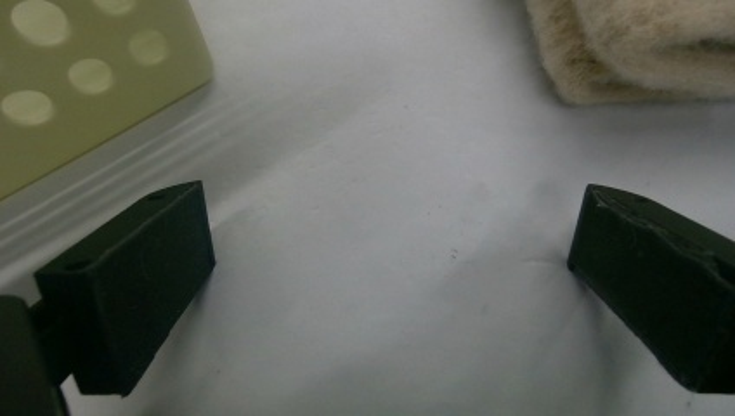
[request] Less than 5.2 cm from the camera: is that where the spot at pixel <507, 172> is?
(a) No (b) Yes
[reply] (a)
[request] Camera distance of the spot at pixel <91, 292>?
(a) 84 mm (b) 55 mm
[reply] (b)
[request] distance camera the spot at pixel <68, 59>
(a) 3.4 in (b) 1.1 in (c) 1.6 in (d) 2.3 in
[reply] (a)
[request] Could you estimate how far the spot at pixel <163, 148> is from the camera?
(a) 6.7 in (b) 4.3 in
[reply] (b)
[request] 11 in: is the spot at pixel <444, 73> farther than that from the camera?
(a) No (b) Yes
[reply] (a)
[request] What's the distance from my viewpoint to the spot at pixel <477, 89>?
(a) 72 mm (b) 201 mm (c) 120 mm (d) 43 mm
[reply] (c)
